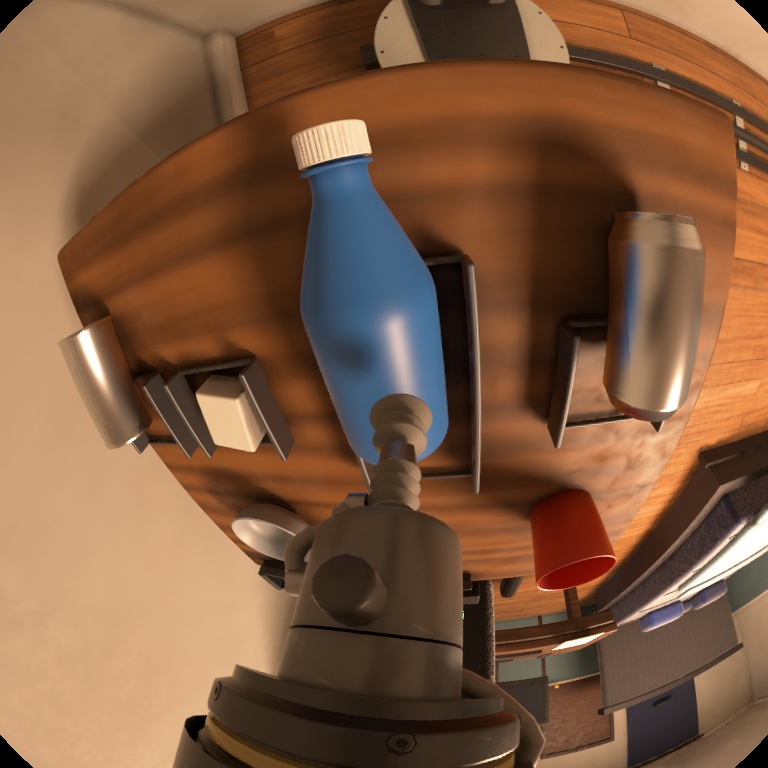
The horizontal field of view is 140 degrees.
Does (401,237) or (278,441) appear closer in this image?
(401,237)

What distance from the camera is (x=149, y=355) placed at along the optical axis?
0.246m

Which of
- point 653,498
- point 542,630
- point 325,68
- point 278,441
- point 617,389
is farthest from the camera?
point 653,498

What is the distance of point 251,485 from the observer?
33.7cm

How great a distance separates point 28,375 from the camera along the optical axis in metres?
0.235

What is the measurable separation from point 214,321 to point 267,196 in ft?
0.348

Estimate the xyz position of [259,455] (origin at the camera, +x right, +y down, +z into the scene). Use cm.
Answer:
(-12.8, 7.4, 30.0)

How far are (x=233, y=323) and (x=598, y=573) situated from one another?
422mm

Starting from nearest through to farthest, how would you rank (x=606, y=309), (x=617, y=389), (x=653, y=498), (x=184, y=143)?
(x=617, y=389) → (x=606, y=309) → (x=184, y=143) → (x=653, y=498)

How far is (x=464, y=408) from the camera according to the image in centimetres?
23.4

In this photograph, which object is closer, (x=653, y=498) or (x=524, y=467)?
(x=524, y=467)

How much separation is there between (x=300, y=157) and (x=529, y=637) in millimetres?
1947

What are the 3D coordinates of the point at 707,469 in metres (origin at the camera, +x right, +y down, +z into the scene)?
(1.907, 0.504, 1.087)

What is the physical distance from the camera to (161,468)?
489mm

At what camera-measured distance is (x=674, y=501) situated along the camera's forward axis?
57.11 inches

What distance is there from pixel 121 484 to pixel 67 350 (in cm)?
34.0

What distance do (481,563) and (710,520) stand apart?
6.839 feet

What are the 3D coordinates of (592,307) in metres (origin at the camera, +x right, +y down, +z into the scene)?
(0.140, -0.051, 0.174)

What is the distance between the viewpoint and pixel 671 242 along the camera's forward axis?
93mm

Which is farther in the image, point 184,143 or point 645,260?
point 184,143

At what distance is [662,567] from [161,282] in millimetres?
3053

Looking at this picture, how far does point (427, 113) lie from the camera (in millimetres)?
125

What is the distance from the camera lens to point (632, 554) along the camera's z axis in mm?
1906
